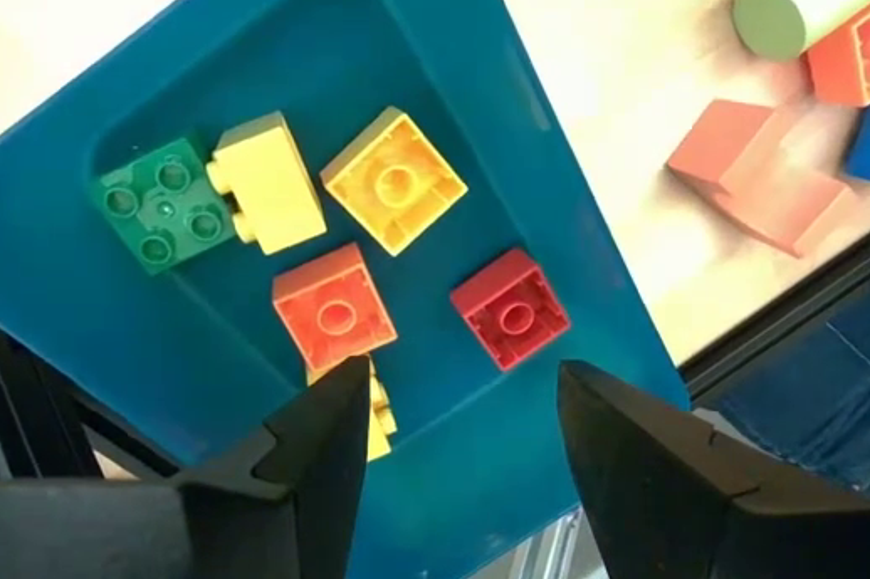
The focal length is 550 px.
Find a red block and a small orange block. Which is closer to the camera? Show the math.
Red block: at (506, 302), depth ~ 19.3 cm
Small orange block: at (390, 180), depth ~ 16.4 cm
Compare the depths: 16.4 < 19.3
Closer to the camera: small orange block
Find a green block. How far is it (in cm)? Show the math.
Pixel: (158, 202)
Opposite edges: (137, 158), (187, 258)
Apparent size = sqrt((187 - 137)**2 + (258 - 158)**2) = 112 px
Actual size ~ 3.0 cm
Depth = focal length * actual size / apparent size = 550 * 3.0 / 112 = 14.7 cm
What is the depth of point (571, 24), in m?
0.180
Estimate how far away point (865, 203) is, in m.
0.243
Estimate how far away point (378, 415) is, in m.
0.197
